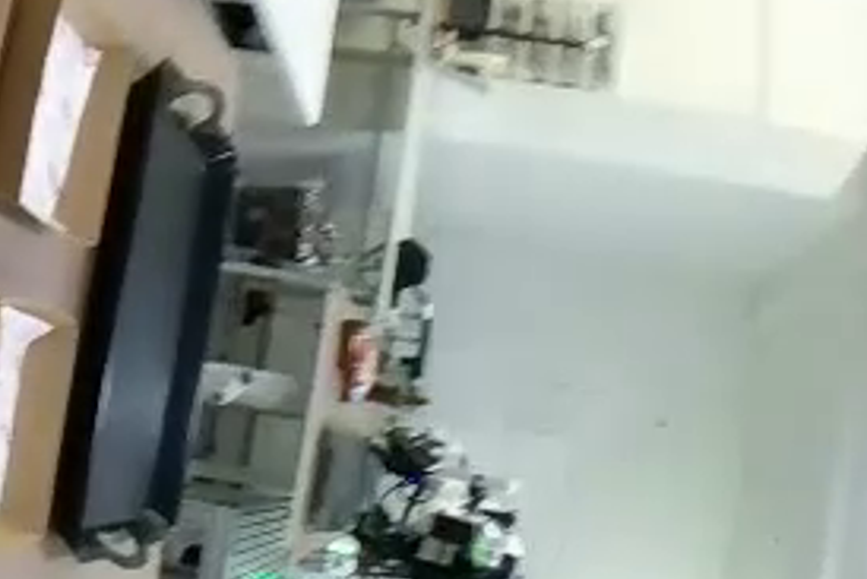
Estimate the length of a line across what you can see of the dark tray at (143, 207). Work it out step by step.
Actual size ≈ 40.5 cm
Opposite edges: (105, 558), (187, 84)
Size in the image = √((187 - 105)² + (558 - 84)²) = 481 px
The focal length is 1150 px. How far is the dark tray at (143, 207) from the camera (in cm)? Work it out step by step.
Depth = focal length · actual size / size in the image = 1150 · 40.5 / 481 = 96.8 cm
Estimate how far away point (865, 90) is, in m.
4.195
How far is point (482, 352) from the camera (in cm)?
489.2
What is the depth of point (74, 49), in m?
0.717
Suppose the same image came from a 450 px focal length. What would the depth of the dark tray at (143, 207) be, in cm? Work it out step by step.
Depth = focal length · actual size / size in the image = 450 · 40.5 / 481 = 37.9 cm
